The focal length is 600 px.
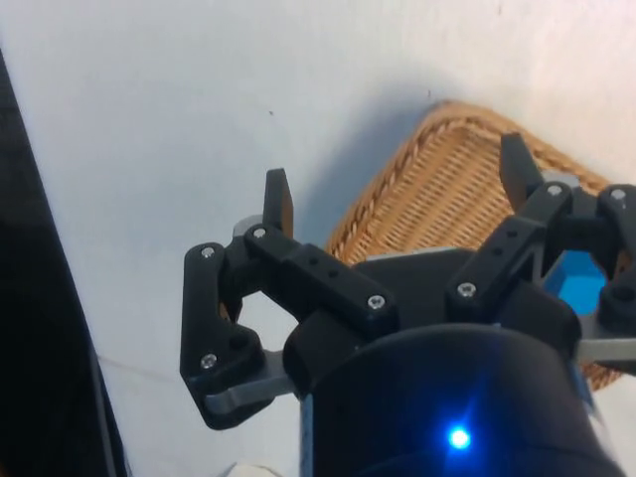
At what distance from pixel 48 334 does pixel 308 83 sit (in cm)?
121.3

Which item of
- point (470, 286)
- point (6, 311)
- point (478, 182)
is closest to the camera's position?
point (470, 286)

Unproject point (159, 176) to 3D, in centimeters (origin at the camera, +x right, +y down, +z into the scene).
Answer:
(-12.7, -5.8, 48.1)

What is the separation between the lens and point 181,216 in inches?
19.95

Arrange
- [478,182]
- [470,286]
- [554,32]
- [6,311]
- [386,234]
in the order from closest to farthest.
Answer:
[470,286], [554,32], [478,182], [386,234], [6,311]

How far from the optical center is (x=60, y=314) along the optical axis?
1456 mm

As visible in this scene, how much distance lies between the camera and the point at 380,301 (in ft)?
0.45

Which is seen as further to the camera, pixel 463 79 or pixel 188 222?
pixel 188 222

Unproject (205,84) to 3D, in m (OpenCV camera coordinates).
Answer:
(-0.081, -0.116, 0.429)

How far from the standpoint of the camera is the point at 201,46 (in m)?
0.41

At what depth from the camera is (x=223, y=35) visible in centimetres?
40.5

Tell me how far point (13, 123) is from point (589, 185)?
130.5 cm

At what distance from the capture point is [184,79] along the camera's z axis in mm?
427

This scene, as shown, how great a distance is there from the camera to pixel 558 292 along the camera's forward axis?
18.05 inches

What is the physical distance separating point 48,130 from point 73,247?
117 millimetres

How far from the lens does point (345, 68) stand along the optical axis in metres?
0.42

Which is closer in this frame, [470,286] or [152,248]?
[470,286]

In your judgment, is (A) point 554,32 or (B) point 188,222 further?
(B) point 188,222

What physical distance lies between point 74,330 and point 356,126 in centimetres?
118.9

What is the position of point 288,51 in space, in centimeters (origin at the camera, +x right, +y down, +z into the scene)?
(-2.1, -13.4, 41.1)

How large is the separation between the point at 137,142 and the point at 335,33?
0.17 m

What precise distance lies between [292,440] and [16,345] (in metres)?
0.93

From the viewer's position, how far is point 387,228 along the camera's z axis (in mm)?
494
